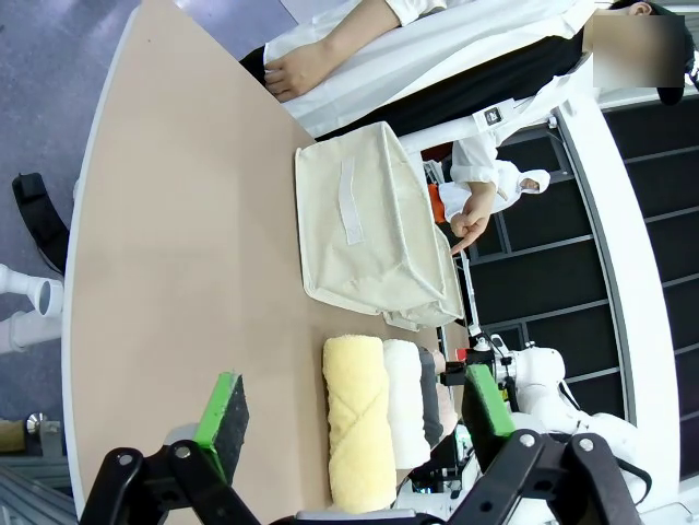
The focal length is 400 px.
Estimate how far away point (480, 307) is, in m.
4.12
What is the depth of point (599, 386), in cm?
337.7
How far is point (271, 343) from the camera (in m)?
0.40
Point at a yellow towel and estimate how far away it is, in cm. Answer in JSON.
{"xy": [355, 461], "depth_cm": 42.3}
